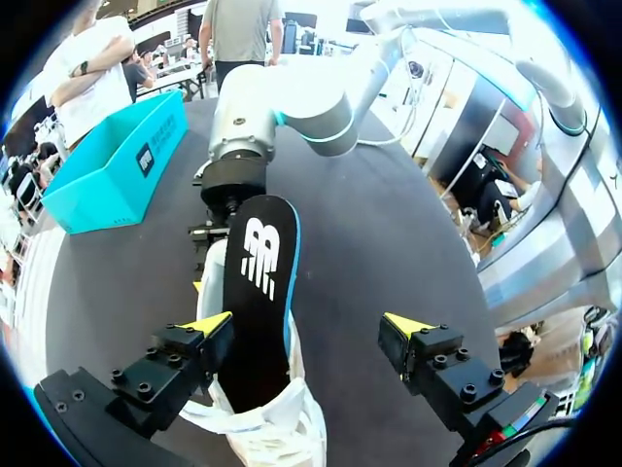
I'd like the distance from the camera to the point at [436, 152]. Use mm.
1529
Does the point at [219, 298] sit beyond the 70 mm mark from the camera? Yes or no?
Yes.
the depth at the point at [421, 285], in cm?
29.2
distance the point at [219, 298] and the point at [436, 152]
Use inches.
80.6
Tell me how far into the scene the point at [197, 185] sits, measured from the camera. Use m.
0.243
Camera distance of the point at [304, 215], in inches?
13.4
